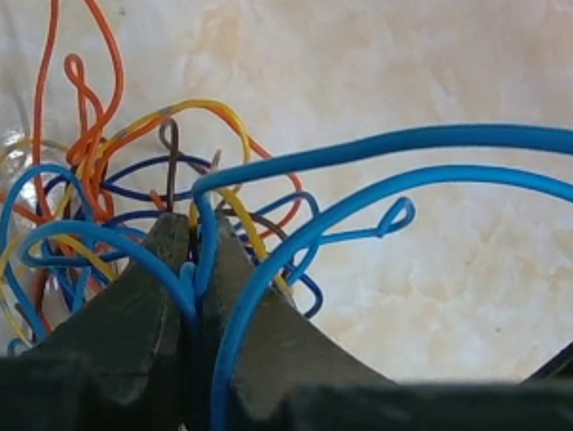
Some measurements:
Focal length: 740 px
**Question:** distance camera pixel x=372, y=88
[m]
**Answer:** Pixel x=372, y=88 sits about 0.299 metres away.

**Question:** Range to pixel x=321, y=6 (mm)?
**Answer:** The depth is 283 millimetres.

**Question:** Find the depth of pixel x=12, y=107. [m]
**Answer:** Pixel x=12, y=107 sits about 0.201 metres away.

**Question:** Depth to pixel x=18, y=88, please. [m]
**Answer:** Roughly 0.202 metres from the viewpoint.

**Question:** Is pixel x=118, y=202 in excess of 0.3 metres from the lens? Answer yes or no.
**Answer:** no

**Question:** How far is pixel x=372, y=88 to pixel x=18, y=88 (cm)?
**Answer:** Around 14.7 centimetres.

